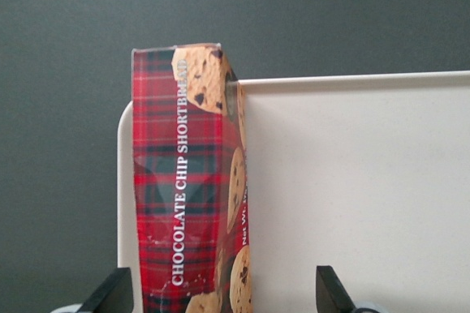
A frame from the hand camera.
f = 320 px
<question>In this picture, the box near (189, 204) is left of the gripper or right? Reply in plain English.</question>
<answer>Horizontally, the box near (189, 204) is offset from the gripper to the left.</answer>
<question>What's the sideways correction so the jaws line up with the tray near (372, 195)? Reply in plain English.</question>
<answer>Taken left-right from the claw, the tray near (372, 195) is located 9.6 cm right.</answer>
<question>In the picture from the camera on the wrist, what's the up/down difference between the tray near (372, 195) and the gripper's direction line? Reply in plain English.</question>
<answer>For the arm to point straight at the tray near (372, 195), its up/down shift in the gripper's own frame is 2.6 cm up.</answer>
<question>Based on the hand-eye camera, up or down to aim at the box near (189, 204)? Reply in plain English.</question>
<answer>In the gripper's camera frame, the direction toward the box near (189, 204) is up.</answer>
<question>What's the remaining forward stroke to the tray near (372, 195)? Reply in plain English.</question>
<answer>Depth-wise, along the approach, the tray near (372, 195) lies in front of the fingers by 4.7 cm.</answer>
